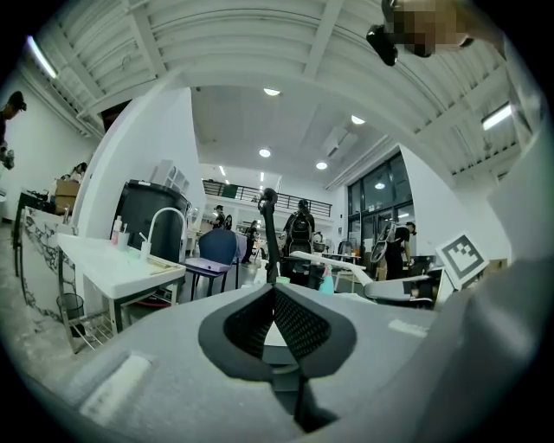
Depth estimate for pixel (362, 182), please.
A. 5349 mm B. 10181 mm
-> A
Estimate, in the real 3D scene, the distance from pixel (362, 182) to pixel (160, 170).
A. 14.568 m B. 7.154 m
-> B
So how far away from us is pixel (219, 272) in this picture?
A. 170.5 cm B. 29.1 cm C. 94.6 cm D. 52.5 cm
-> C
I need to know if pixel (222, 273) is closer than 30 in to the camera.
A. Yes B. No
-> B
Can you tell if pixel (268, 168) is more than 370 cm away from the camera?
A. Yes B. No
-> A
